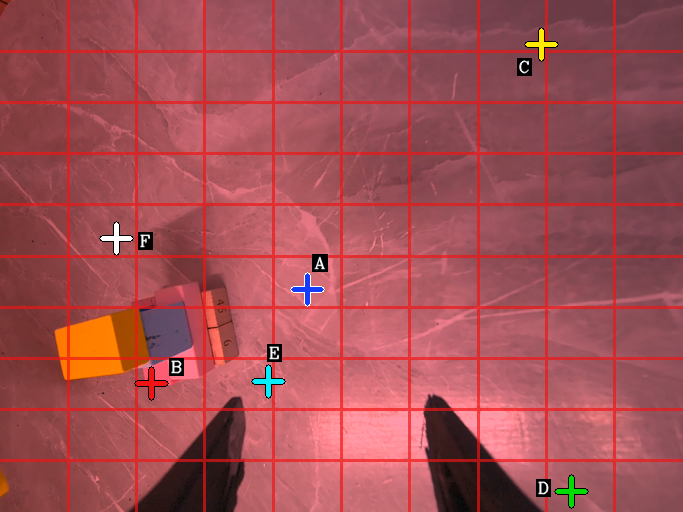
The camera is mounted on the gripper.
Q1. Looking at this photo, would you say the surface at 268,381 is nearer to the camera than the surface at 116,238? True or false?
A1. True

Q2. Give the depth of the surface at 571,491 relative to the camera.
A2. Around 141 mm

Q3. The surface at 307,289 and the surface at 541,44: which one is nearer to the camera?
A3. The surface at 541,44

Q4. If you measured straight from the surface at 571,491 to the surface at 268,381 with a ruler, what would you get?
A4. Around 175 mm

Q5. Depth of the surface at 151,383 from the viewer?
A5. Around 212 mm

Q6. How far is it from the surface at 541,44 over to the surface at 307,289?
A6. Around 168 mm

